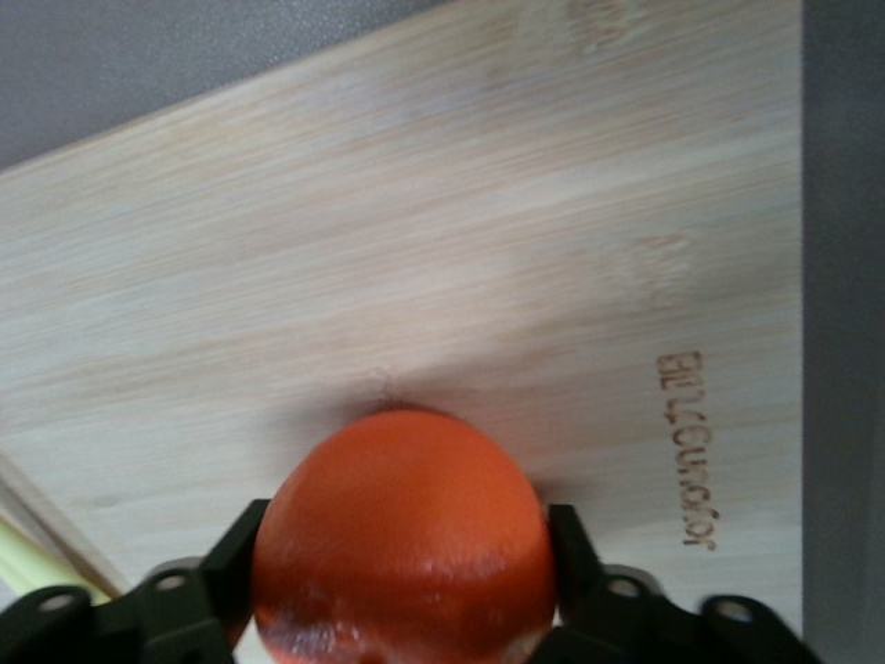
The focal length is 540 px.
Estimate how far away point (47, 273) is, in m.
0.148
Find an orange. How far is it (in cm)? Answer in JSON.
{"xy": [404, 549], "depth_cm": 10.9}
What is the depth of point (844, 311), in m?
0.132
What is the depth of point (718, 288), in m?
0.121
